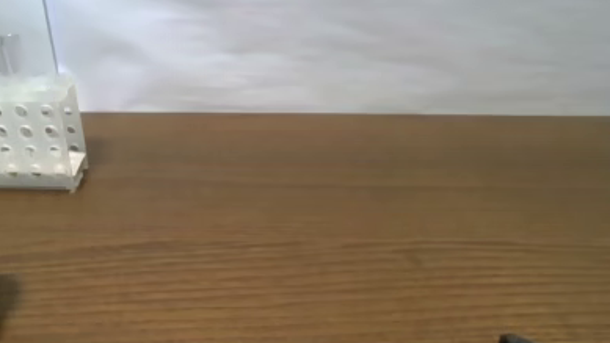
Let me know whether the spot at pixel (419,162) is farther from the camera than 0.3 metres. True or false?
true
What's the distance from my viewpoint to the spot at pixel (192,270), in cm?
36.9 centimetres
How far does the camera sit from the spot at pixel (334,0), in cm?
58.3 centimetres
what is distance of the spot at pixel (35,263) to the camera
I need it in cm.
35.9 centimetres
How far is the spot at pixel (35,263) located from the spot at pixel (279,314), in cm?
18.8 centimetres
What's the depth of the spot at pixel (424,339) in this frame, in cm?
33.3 centimetres
